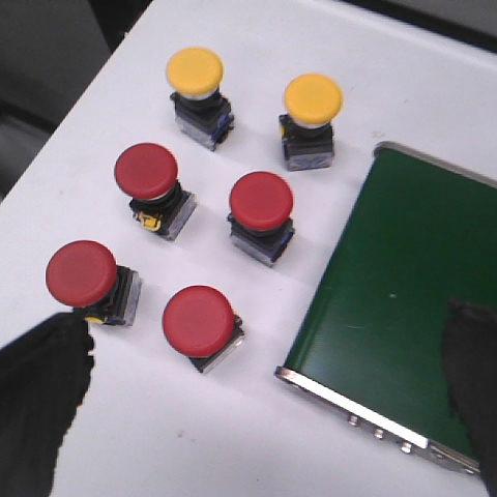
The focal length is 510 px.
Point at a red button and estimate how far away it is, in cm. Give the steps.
Position in the image: (82, 271)
Endpoints: (61, 248), (101, 298)
Span in the image = √((101 - 61)² + (298 - 248)²) = 64 px
Physical span ≈ 3.8 cm
Distance = focal length · physical span / span in the image = 510 · 3.8 / 64 = 30.3 cm
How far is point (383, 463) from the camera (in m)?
0.313
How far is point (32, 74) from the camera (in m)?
0.962
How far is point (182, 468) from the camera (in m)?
0.311
